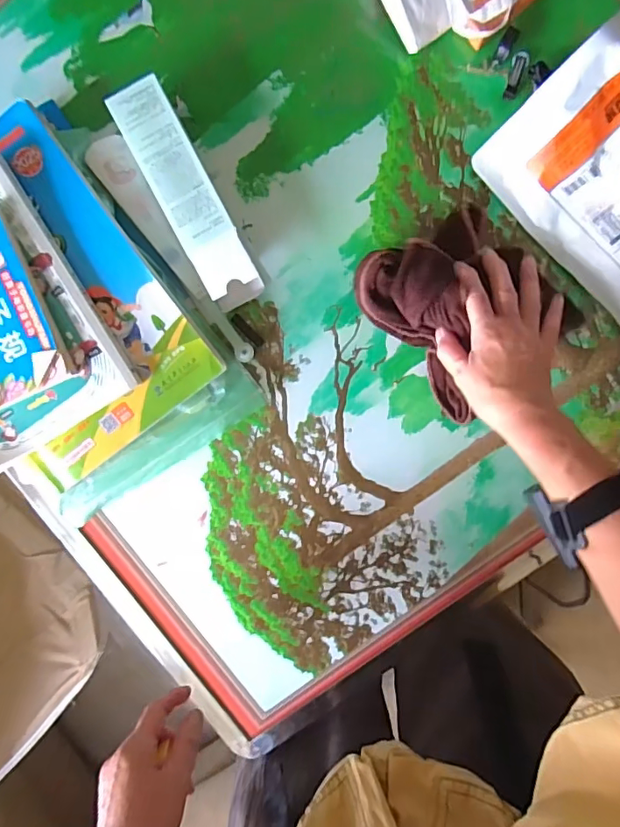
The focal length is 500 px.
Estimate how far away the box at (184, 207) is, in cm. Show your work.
Endpoints: (129, 86), (243, 303)
Real span ≈ 22.3 cm
Apparent span = sqrt((243 - 129)^2 + (303 - 86)^2) = 245 px
Depth = focal length * real span / apparent span = 500 * 22.3 / 245 = 45.5 cm
